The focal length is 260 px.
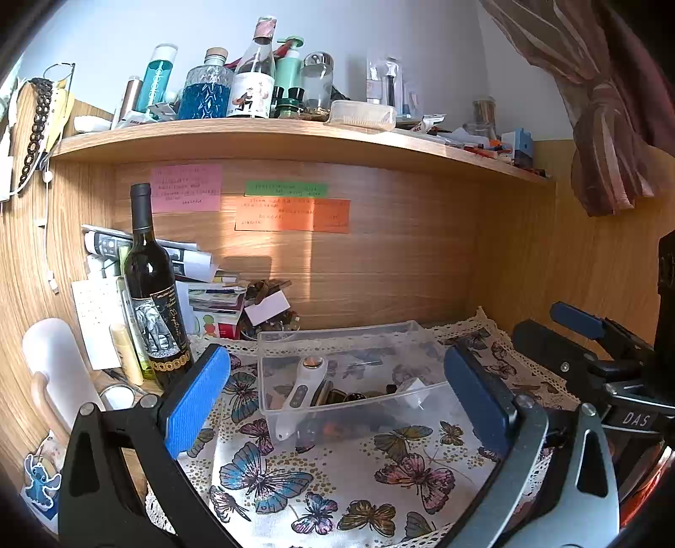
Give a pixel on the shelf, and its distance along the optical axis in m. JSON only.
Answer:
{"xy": [270, 135], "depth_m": 0.221}

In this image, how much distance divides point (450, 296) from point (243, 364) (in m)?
0.475

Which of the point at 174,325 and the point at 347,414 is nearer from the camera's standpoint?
the point at 347,414

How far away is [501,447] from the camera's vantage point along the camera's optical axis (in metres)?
0.053

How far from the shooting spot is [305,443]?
0.248 m

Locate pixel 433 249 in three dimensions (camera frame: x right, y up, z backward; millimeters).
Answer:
(207, 49, -533)

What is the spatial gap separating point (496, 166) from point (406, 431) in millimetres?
358

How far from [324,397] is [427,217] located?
0.396 meters

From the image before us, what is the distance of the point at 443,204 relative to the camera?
0.505 meters

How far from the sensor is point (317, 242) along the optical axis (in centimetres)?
47.1

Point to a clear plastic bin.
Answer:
(359, 404)

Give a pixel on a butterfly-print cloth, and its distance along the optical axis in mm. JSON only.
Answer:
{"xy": [320, 484], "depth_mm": 196}

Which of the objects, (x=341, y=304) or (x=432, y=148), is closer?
(x=432, y=148)

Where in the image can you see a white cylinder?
(57,366)

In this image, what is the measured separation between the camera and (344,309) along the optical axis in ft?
1.714

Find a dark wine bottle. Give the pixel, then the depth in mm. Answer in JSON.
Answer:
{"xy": [154, 290], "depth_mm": 246}

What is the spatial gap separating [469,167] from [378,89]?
8.65 inches

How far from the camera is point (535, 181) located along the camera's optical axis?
0.981 ft

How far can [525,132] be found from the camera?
0.331m

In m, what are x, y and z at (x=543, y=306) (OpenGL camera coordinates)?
(0.366, -0.061, -0.352)

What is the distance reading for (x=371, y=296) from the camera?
530mm

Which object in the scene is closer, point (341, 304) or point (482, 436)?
point (482, 436)
